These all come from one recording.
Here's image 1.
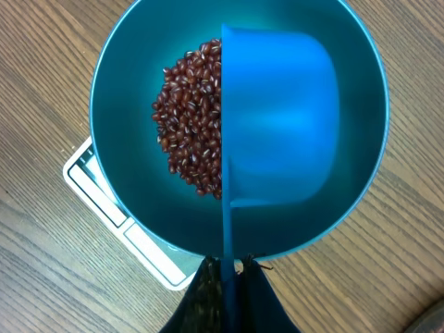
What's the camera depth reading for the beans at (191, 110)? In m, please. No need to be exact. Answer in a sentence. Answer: Along the camera's viewing axis, the beans at (191, 110) are 0.21 m out.
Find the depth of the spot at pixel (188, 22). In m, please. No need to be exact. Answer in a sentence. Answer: The range from the camera to the spot at pixel (188, 22) is 0.20 m.
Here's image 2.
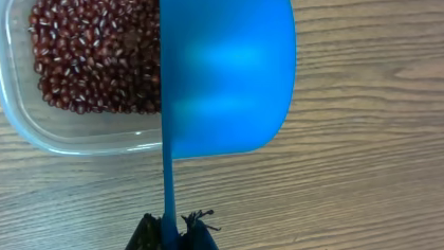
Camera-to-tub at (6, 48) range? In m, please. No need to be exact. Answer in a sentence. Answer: By my estimate, the tub at (6, 48) is 0.17 m from the camera.
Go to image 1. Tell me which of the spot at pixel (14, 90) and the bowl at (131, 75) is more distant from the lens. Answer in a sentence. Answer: As for the spot at pixel (14, 90) and the bowl at (131, 75), the farther away is the spot at pixel (14, 90).
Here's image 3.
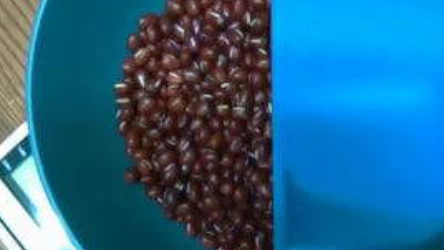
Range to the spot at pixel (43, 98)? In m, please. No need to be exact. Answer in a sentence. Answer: From the lens, the spot at pixel (43, 98) is about 0.19 m away.
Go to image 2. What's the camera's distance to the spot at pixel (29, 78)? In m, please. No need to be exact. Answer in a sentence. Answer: The image puts the spot at pixel (29, 78) at a depth of 0.19 m.
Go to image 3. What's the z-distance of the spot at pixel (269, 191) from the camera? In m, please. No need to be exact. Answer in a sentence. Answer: The scene depth at the spot at pixel (269, 191) is 0.22 m.
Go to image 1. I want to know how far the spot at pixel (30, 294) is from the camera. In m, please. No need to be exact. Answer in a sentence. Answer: The distance from the camera to the spot at pixel (30, 294) is 0.31 m.
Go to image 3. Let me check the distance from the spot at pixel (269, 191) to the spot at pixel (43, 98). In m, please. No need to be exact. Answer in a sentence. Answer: A string stretched from the spot at pixel (269, 191) to the spot at pixel (43, 98) would measure 0.09 m.
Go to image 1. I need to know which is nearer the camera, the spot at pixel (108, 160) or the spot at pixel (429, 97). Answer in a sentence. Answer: The spot at pixel (108, 160) and the spot at pixel (429, 97) differ in depth, and the closer of them is the spot at pixel (108, 160).
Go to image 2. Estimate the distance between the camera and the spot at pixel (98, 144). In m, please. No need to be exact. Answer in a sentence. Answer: The spot at pixel (98, 144) has a depth from the camera of 0.20 m.
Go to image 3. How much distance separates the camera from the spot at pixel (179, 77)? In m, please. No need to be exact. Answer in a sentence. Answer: Measured from the camera, the spot at pixel (179, 77) is 0.22 m away.
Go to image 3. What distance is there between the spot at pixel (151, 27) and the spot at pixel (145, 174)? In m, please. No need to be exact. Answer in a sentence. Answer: The spot at pixel (145, 174) lies at a distance from the spot at pixel (151, 27) of about 0.06 m.
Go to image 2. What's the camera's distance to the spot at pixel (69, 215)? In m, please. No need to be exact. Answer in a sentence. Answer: By my estimate, the spot at pixel (69, 215) is 0.28 m from the camera.
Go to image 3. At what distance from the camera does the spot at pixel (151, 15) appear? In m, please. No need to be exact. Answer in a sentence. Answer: Relative to the camera, the spot at pixel (151, 15) sits at a depth of 0.23 m.
